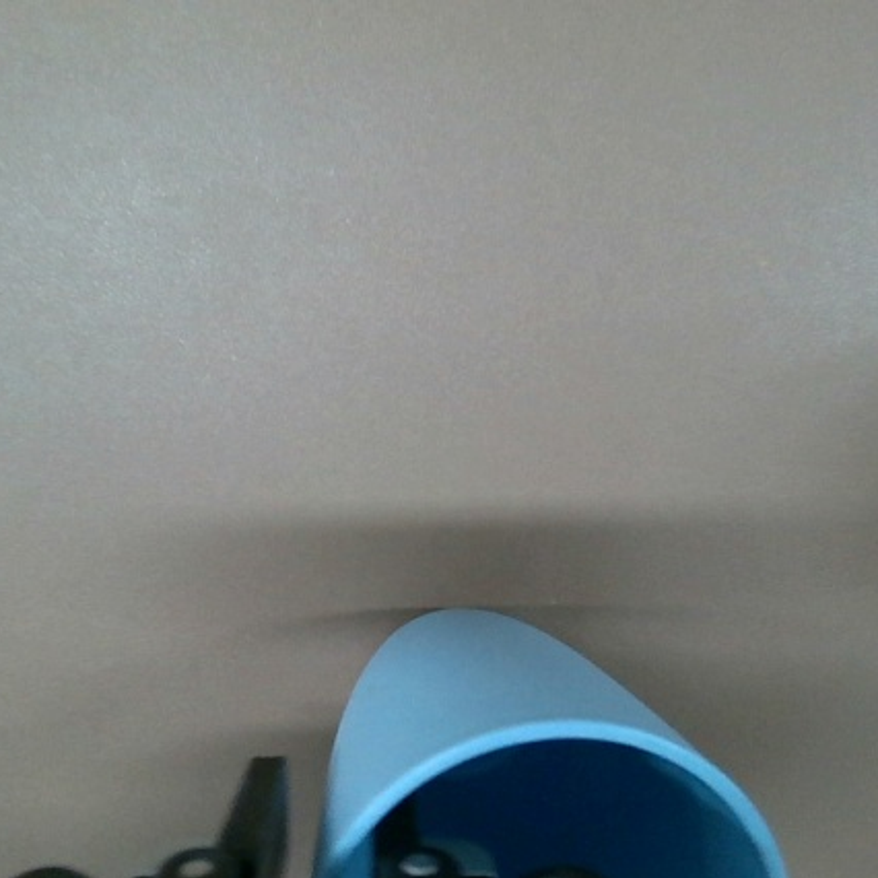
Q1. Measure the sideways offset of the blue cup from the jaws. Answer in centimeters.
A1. Right 5.2 cm.

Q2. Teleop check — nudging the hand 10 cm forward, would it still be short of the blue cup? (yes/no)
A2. No.

